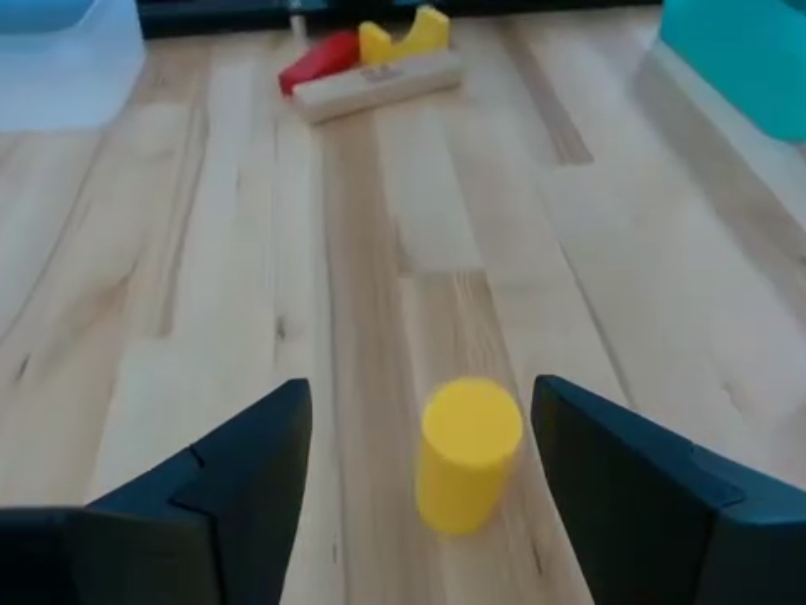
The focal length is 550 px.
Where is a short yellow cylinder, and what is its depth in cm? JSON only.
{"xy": [467, 452], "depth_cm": 15.1}
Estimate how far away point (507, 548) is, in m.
0.19
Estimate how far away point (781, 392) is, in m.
0.23
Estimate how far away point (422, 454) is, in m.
0.17
